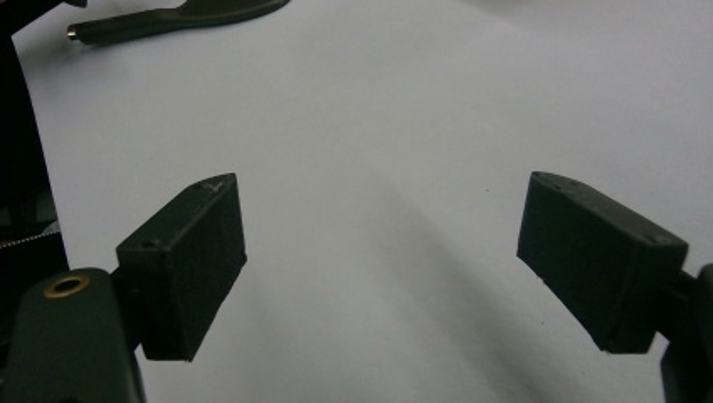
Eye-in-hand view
(1) Which object lies further away from the lens, the spot at pixel (242, 36) or the spot at pixel (232, 163)?
Solution: The spot at pixel (242, 36) is more distant.
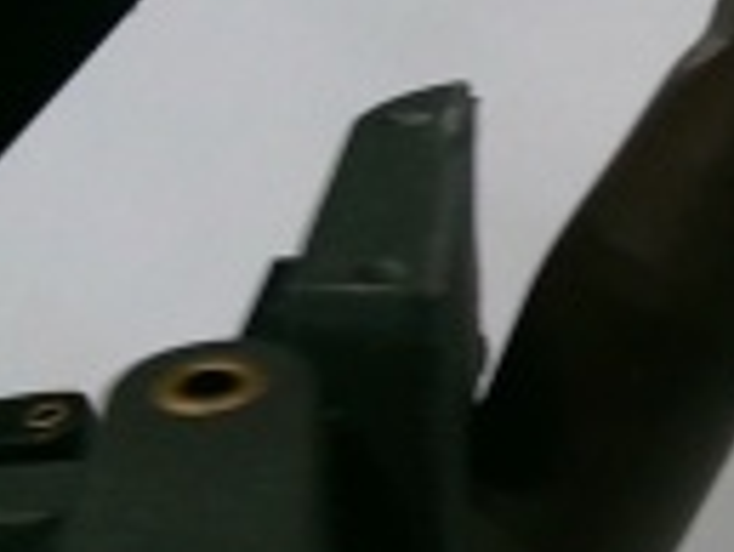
(2) Which object lies further away from the lens, the spot at pixel (634, 327) or the spot at pixel (401, 14)?
Solution: The spot at pixel (401, 14) is more distant.
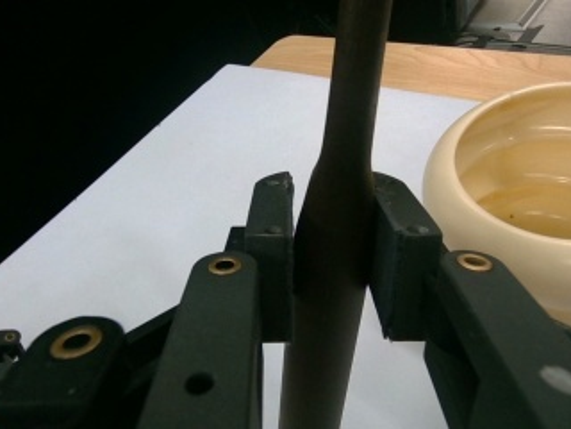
(3) Which object lies further away from the lens, the spot at pixel (380, 129) or the spot at pixel (486, 233)?
Solution: The spot at pixel (380, 129) is more distant.
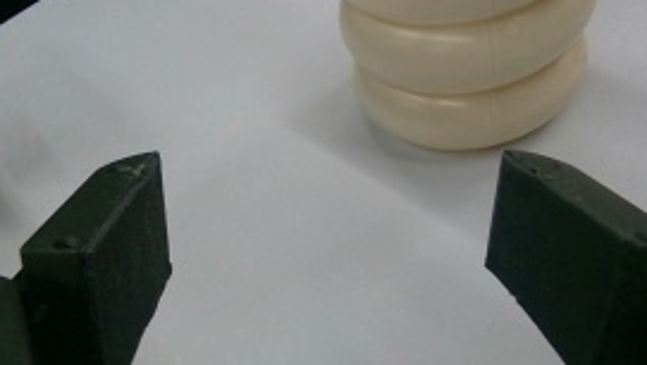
(4) Which object lies further away from the lens, the spot at pixel (447, 15) or the spot at pixel (20, 227)?
Solution: The spot at pixel (20, 227) is more distant.
